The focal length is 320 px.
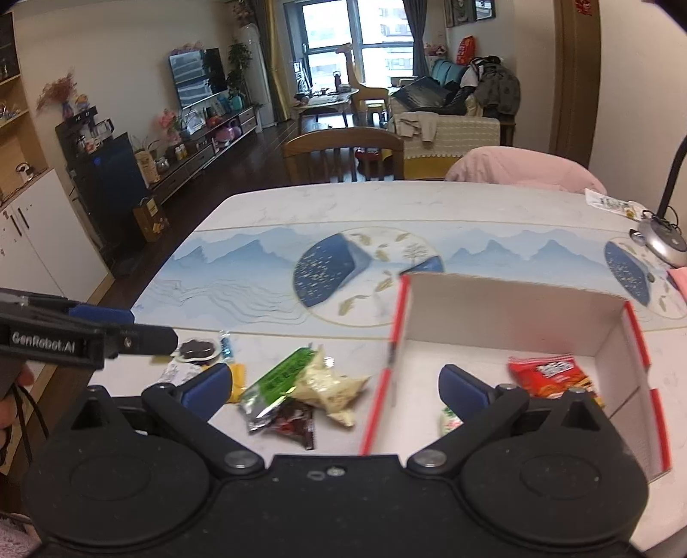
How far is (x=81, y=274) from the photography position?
1621 millimetres

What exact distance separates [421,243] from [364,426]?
34.2 centimetres

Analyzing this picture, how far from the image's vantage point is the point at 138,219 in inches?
82.49

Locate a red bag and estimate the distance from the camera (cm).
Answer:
(548,376), 28.8 cm

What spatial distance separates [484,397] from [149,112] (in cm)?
352.1

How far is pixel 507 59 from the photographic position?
1.545 metres

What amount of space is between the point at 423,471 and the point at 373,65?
5.192 metres

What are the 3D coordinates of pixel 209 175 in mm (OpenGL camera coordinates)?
(-1382, 1267, -3111)

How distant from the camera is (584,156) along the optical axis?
1703mm

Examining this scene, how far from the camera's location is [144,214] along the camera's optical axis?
6.796ft

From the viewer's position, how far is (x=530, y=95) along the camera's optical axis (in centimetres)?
154.3

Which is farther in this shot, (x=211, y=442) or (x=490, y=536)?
(x=211, y=442)

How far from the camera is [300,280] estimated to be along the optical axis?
1.687 feet

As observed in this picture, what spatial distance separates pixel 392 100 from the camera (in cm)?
240.8

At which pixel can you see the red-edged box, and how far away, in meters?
(507, 300), 0.316 meters

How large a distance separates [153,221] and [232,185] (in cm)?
89.9

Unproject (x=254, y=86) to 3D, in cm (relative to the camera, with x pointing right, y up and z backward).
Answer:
(-120.1, 299.9, -384.4)

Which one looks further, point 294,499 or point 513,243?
point 513,243
